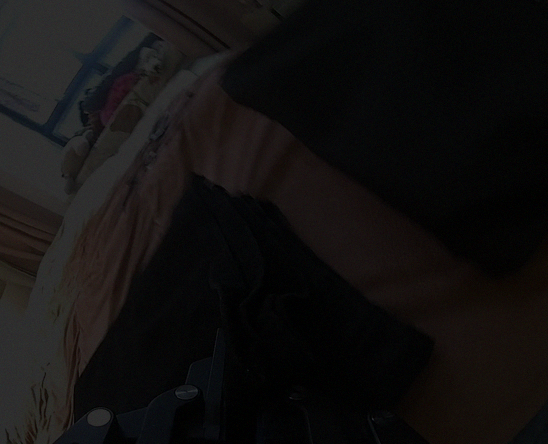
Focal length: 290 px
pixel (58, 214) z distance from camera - 148 cm
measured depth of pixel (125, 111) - 129 cm
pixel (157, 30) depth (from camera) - 117 cm
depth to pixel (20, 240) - 134 cm
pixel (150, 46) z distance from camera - 133 cm
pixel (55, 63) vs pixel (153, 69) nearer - Pixel (153, 69)
